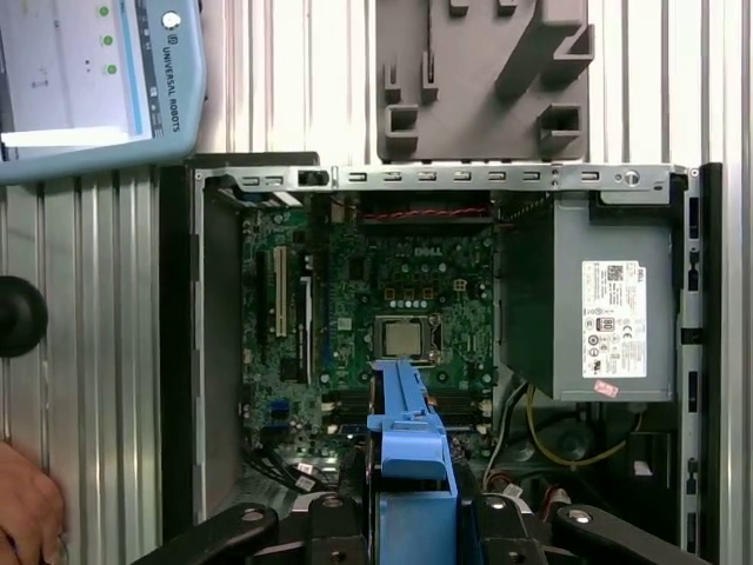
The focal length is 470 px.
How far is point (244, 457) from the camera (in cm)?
42.4
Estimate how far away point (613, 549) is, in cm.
9.4
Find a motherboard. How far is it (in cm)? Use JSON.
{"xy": [400, 294], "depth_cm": 44.8}
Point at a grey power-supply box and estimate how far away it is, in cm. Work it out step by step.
Position in the image: (588, 312)
Opposite edges: (590, 199), (590, 400)
Size in the image = 400 - 199 = 201 px
True size ≈ 13.3 cm
Distance from the camera = focal length · true size / size in the image = 470 · 13.3 / 201 = 31.1 cm
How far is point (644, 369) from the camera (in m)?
0.306
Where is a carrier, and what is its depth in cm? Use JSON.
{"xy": [406, 452], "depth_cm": 13.0}
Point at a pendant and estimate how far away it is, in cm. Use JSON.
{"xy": [94, 82], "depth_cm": 44.0}
